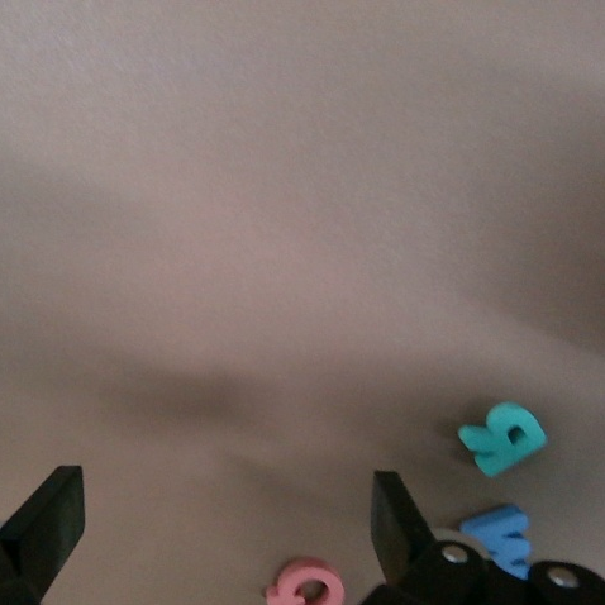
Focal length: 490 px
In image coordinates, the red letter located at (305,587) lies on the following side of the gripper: right.
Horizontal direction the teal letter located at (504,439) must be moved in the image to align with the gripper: left.
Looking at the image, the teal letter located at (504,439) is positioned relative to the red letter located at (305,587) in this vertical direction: up.
